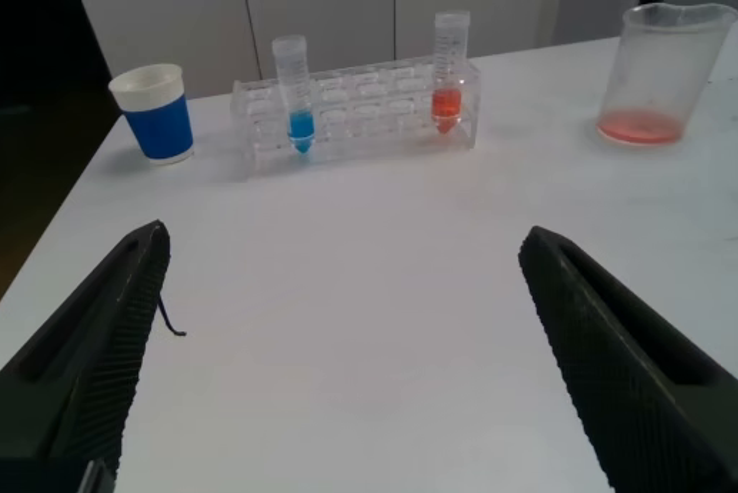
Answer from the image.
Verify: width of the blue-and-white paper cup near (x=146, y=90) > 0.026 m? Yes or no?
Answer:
Yes.
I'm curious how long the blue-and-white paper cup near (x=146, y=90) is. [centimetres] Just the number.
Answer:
10.5
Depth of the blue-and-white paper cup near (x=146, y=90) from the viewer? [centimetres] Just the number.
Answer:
46.3
